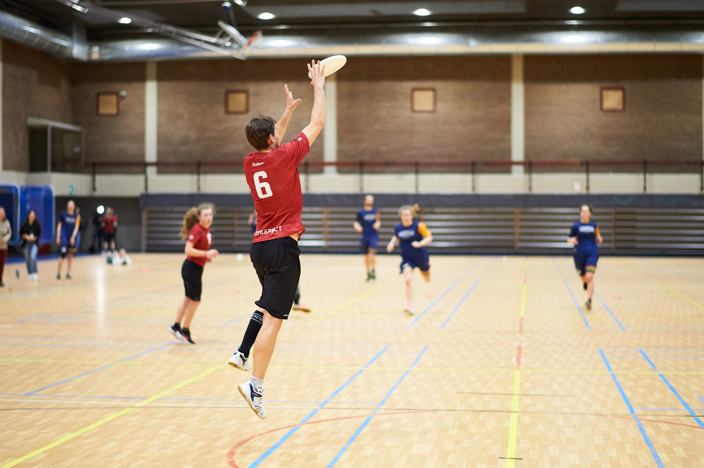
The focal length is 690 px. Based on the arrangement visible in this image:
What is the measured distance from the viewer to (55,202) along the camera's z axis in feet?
98.5

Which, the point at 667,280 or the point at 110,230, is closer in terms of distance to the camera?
the point at 667,280

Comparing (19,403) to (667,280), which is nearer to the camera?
(19,403)

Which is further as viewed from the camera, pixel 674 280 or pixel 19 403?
pixel 674 280

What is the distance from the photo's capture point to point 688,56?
28.7m

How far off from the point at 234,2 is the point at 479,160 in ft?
39.1

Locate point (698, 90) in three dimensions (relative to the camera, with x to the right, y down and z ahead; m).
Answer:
(14.42, -5.96, 28.65)

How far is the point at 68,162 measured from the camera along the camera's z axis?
3019 cm

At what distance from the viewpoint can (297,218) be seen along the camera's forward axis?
4.91 metres

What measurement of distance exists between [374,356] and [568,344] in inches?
111

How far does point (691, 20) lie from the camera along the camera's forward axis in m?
27.5

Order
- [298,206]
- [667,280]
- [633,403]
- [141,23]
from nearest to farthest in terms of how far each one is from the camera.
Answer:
[298,206]
[633,403]
[667,280]
[141,23]

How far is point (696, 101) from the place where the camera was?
1128 inches

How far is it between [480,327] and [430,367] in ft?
10.7

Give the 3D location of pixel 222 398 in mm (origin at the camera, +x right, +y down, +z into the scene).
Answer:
(-1239, 1575, 6597)

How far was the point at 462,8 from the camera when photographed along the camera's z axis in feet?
85.1

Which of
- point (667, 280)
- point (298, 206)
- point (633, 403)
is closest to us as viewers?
point (298, 206)

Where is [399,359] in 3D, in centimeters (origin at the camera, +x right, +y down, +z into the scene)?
(58, 155, 849)

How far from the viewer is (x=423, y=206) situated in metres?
29.3

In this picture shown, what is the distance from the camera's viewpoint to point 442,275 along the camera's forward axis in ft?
67.1

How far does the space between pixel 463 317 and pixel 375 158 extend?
18642 millimetres

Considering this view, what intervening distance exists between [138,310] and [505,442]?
9374 mm

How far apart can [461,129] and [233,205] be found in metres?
10.3
